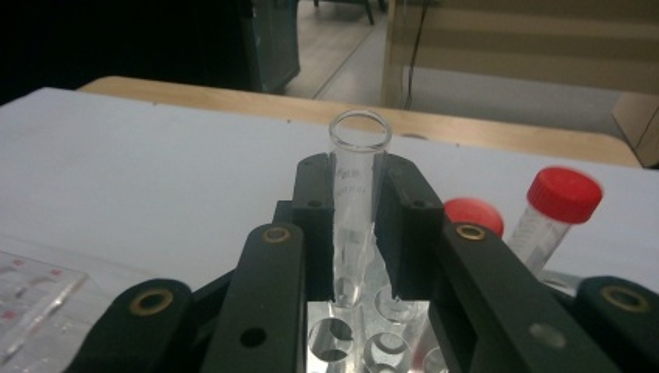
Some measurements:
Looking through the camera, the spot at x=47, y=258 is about 26.5 cm away.
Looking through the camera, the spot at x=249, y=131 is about 40.5 cm away.
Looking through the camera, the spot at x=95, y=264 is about 25.9 cm away.
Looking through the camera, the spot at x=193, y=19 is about 130.3 cm away.
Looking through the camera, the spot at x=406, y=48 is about 142.0 cm away.
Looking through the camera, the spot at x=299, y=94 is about 202.7 cm away.
